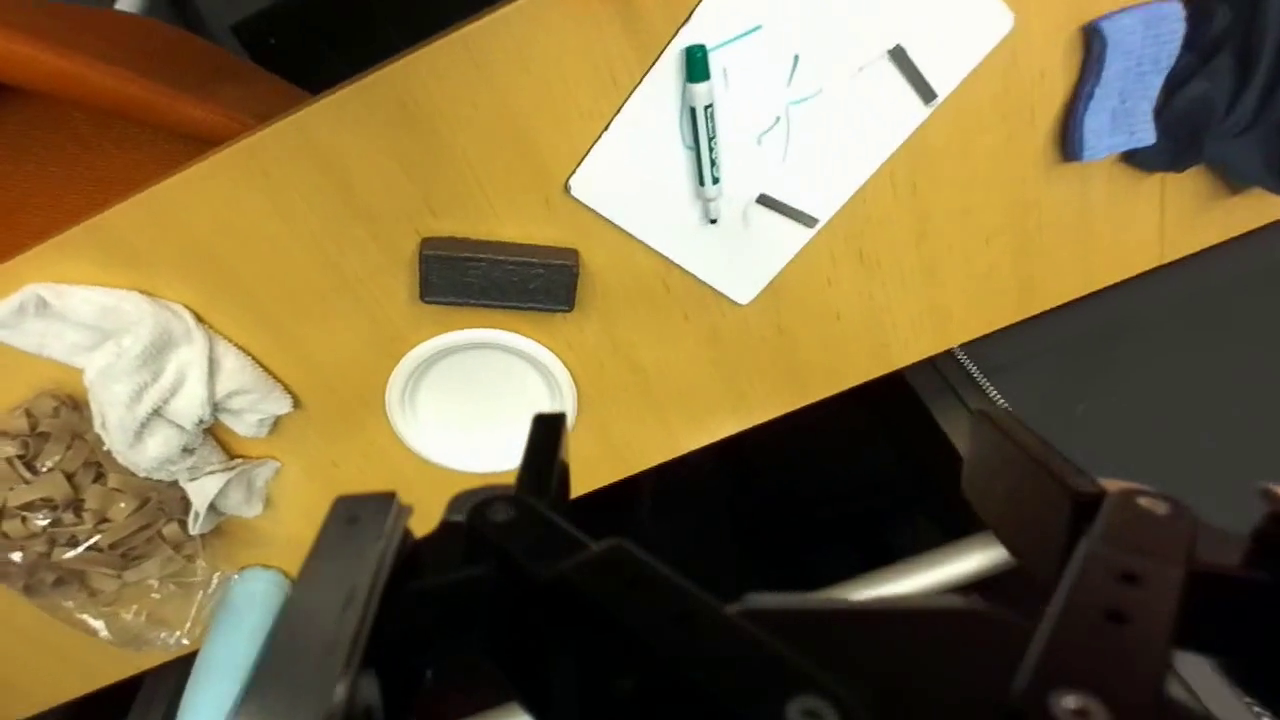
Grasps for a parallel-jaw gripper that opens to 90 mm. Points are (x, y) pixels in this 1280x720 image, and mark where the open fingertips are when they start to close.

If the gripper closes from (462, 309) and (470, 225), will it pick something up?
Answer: Yes

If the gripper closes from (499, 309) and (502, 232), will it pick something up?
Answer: Yes

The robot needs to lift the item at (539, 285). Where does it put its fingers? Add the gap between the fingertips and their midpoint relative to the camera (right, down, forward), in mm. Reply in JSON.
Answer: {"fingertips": [[505, 224], [507, 315]], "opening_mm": 85, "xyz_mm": [-111, -75, 603]}

